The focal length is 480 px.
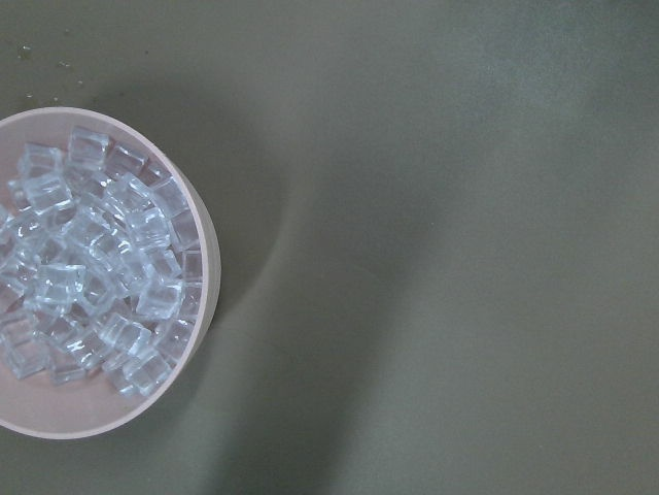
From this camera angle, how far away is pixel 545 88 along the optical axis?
333 mm

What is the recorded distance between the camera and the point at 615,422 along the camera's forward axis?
32.3 cm

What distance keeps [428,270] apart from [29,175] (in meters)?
0.282

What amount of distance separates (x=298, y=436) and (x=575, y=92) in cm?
31.7

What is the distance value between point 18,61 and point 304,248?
0.293 metres

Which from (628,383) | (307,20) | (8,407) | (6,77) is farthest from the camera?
(6,77)

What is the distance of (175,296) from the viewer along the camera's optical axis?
315 millimetres

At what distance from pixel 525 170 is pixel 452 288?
97mm

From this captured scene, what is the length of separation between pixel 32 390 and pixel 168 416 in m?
0.098

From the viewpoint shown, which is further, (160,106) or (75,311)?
(160,106)

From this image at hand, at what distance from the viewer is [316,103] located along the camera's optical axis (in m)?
0.358

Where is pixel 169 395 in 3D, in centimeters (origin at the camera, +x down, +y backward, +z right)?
(11.8, -37.5, -12.7)

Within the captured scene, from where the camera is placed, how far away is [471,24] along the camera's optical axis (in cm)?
34.1

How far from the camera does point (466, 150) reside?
341 millimetres

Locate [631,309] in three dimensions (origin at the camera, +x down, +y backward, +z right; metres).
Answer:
(0.043, -0.323, 0.204)

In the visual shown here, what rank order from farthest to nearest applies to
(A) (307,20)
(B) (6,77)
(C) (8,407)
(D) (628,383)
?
(B) (6,77), (A) (307,20), (D) (628,383), (C) (8,407)

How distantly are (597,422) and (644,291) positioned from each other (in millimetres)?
95

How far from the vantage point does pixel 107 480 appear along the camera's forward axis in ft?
1.252

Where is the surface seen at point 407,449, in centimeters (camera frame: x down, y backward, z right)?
(14.7, -34.5, 5.5)

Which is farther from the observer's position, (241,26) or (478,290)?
(241,26)

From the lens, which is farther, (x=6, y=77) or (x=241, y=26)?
(x=6, y=77)

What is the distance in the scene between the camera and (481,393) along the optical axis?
0.337 metres

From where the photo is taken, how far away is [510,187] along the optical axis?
336 millimetres
